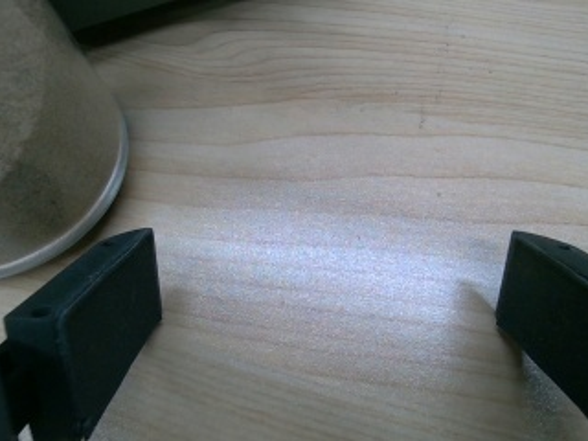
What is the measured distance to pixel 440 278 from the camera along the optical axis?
127mm

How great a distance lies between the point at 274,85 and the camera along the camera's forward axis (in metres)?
0.162

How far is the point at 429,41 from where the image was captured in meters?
0.175

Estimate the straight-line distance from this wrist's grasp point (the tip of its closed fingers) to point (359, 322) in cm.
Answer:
2.8

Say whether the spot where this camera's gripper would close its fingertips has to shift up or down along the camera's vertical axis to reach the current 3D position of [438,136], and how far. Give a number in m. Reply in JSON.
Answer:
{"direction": "up", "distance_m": 0.038}

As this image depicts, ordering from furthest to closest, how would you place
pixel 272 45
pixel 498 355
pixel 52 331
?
1. pixel 272 45
2. pixel 498 355
3. pixel 52 331

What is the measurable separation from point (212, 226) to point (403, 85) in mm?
96

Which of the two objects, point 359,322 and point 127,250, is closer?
point 127,250

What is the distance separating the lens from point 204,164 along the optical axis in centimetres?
14.4

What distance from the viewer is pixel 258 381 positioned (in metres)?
0.112

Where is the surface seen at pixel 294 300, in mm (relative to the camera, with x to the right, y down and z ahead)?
(0, 25, 123)

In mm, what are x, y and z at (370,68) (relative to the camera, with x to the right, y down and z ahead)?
(32, -63, 167)

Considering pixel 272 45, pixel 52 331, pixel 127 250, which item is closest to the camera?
pixel 52 331

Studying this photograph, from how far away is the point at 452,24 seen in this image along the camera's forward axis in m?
0.179

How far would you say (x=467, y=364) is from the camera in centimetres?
11.5

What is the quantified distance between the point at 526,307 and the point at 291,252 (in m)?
0.068

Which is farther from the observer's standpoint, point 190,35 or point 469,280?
point 190,35

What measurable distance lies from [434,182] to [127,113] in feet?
0.389

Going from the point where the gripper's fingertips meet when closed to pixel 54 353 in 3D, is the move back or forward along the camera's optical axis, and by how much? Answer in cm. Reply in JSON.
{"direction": "back", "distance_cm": 5.3}

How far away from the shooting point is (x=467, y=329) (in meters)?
0.120

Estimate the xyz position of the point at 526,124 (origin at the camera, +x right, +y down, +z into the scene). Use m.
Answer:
(0.091, -0.038, 0.155)

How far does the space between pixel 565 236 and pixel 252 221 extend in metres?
0.105

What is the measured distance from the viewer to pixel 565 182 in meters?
0.143

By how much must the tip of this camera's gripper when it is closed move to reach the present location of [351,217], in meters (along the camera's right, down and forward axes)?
(0.011, -0.007, 0.023)

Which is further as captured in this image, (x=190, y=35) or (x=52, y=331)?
(x=190, y=35)

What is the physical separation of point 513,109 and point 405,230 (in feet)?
0.239
